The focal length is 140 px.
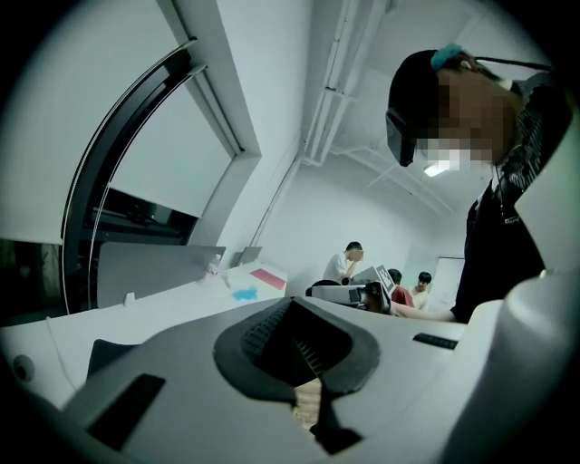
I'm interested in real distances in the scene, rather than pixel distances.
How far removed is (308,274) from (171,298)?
1.838m

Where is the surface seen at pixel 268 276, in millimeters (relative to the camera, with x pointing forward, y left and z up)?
(1505, 243, -513)

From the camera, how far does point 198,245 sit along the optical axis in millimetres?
894

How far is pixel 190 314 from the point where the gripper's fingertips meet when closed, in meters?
0.625

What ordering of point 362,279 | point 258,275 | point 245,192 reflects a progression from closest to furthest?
point 362,279, point 245,192, point 258,275

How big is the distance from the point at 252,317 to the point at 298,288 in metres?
2.148

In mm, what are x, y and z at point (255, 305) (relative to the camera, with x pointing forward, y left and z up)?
(88, 25, -52)

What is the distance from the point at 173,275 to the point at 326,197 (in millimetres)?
2172

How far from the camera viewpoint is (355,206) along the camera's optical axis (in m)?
2.190

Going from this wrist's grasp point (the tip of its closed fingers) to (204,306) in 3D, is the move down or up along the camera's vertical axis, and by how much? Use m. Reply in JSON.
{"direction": "down", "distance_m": 0.309}

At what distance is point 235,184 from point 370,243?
2.223 metres

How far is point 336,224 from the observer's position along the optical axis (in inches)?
84.63

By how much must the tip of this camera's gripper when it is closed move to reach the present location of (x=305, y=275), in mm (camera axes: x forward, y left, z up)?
(1955, -237, -619)

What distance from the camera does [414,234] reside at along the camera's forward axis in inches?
87.03

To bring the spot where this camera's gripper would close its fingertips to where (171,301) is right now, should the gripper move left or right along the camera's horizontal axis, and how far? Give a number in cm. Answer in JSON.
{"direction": "left", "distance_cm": 51.9}

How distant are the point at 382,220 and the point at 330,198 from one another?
3.516 feet

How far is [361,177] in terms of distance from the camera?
2241 mm

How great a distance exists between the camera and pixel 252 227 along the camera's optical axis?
1.575 m

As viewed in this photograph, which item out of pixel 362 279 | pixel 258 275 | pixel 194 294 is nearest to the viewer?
pixel 362 279

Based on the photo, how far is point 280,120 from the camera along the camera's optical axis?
0.962 meters

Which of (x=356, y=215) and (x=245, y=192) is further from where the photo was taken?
(x=356, y=215)

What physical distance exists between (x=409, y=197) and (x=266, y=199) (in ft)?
9.304

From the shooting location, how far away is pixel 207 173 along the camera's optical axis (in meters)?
0.771

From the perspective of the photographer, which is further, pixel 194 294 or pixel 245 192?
pixel 245 192

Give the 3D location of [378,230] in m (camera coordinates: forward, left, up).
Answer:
(2.177, -1.559, 0.023)

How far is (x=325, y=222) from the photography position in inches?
84.41

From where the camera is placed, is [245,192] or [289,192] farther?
[289,192]
